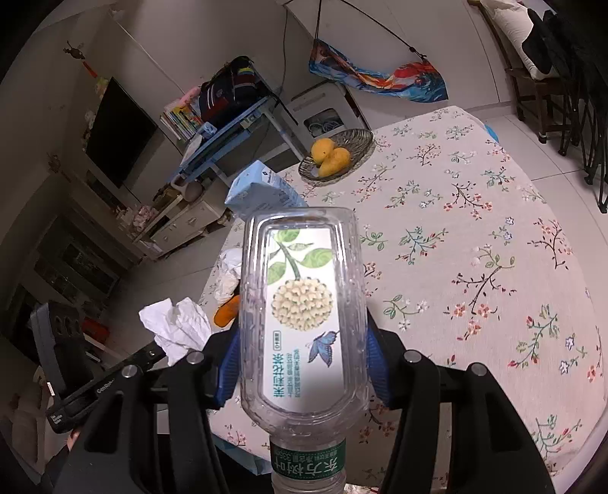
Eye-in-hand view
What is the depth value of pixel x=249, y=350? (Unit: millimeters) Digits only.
88
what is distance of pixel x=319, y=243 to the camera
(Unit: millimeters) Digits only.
105
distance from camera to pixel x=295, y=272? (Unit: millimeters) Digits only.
99
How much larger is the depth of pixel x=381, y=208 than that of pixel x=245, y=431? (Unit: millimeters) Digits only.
91
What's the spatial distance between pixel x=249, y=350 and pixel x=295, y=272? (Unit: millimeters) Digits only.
39
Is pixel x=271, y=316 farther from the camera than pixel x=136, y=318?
no
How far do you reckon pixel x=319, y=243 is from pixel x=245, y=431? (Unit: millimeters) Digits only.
196
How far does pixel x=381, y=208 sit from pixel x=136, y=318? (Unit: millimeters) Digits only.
2647
